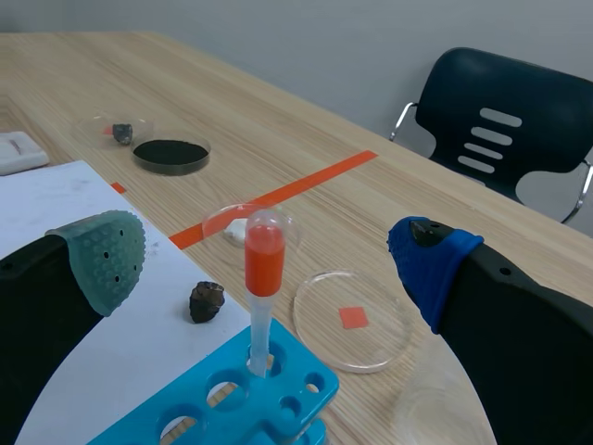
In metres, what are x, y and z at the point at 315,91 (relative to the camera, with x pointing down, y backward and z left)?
(-0.417, -1.170, -0.042)

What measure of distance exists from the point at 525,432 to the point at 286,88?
3.983 feet

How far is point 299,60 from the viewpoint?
112.4 centimetres

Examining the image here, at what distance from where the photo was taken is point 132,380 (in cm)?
21.7

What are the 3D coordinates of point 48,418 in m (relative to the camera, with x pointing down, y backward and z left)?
(0.107, -0.194, 0.138)

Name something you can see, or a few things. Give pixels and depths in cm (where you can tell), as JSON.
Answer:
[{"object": "bright blue plastic rack", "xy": [177, 410], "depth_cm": 14.3}, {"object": "red-bulbed clear plastic dropper", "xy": [260, 304]}]

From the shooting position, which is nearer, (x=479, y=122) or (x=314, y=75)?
(x=479, y=122)

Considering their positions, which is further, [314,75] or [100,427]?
[314,75]

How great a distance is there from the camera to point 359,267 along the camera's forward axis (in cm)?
33.4

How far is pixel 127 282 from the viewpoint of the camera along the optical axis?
4.31 inches

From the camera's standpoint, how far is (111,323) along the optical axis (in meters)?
0.245

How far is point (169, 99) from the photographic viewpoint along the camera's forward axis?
1.820ft

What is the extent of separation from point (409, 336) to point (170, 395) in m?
0.192

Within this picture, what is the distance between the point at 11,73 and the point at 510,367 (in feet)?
2.308

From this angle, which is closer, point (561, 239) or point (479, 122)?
point (561, 239)

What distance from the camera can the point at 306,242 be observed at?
34.7 cm

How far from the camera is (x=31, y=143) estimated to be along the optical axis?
37.4 centimetres

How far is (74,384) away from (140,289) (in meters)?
0.076
